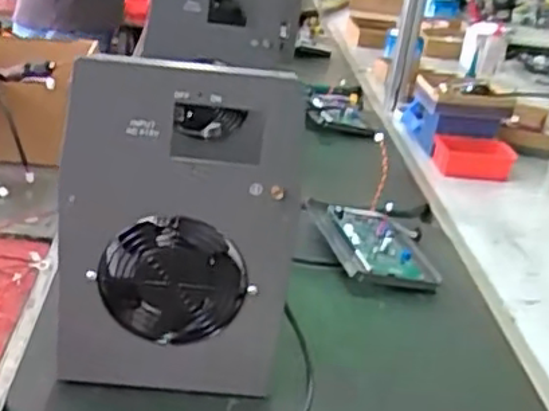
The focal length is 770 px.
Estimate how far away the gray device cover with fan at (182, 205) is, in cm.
76.6
